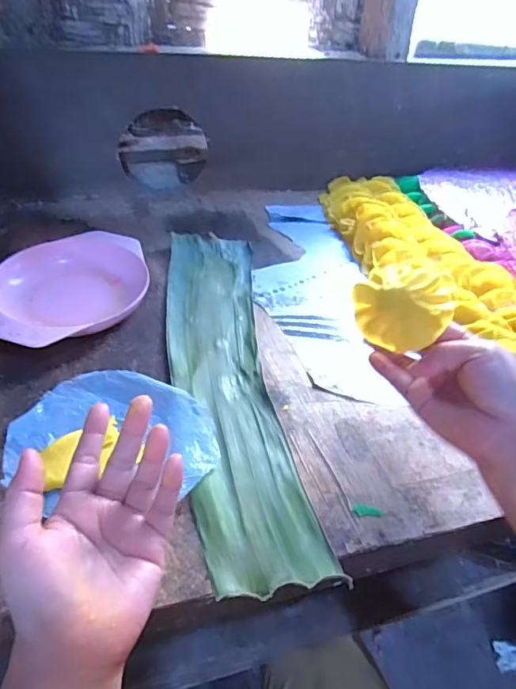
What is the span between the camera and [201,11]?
721 mm

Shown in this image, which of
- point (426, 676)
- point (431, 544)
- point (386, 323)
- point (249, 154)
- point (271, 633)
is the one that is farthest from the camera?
point (426, 676)

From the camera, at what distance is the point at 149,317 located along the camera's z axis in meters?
0.49

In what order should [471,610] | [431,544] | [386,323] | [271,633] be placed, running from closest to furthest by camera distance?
[386,323], [271,633], [431,544], [471,610]

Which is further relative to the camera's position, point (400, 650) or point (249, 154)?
point (400, 650)

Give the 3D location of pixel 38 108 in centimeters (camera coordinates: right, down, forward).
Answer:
(-26.4, -28.3, 58.7)

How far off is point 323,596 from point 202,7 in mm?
824

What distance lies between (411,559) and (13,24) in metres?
0.80

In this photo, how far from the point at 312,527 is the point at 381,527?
5.0 cm

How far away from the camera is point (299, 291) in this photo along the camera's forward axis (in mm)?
550

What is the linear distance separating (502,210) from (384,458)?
1.445 ft

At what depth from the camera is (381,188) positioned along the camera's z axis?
0.69 m

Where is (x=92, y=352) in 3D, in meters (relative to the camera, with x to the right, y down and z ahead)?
(-0.153, 0.007, 0.452)

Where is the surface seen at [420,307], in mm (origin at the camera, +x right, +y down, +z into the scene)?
(113, -26, 340)

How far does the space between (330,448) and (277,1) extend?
2.269ft

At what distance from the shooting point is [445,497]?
0.37 metres

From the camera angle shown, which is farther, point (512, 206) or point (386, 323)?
point (512, 206)

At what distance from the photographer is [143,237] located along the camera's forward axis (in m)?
0.61

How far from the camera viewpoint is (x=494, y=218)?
0.63 meters

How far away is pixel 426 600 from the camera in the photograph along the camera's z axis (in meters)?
0.60

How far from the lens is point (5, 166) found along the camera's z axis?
637mm

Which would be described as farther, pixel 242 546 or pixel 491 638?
pixel 491 638

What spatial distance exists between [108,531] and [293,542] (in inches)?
4.72
